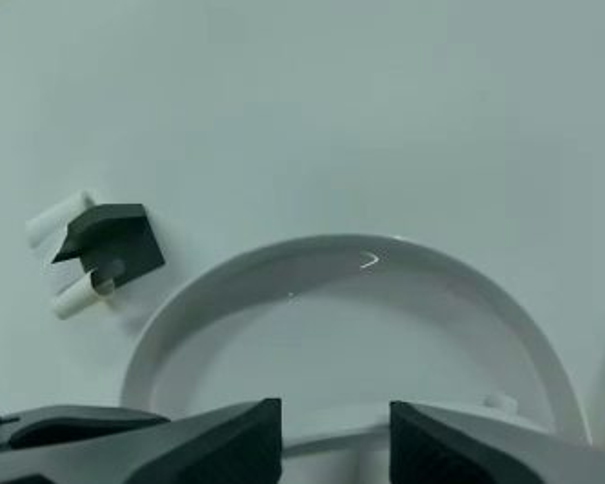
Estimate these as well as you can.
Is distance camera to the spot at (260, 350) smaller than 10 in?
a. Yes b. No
a
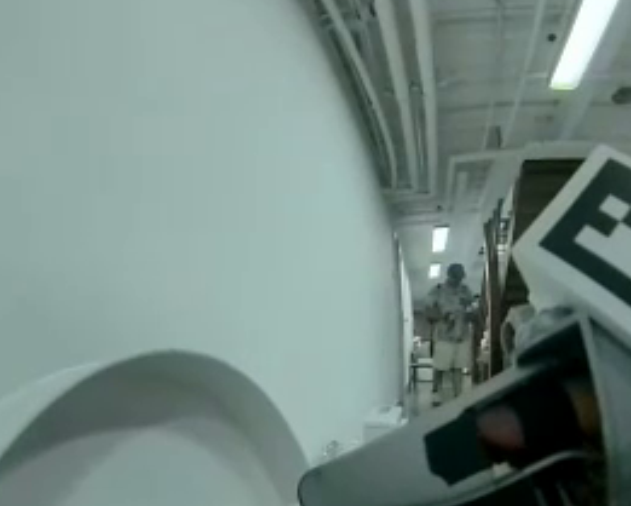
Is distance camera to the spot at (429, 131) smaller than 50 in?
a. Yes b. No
b
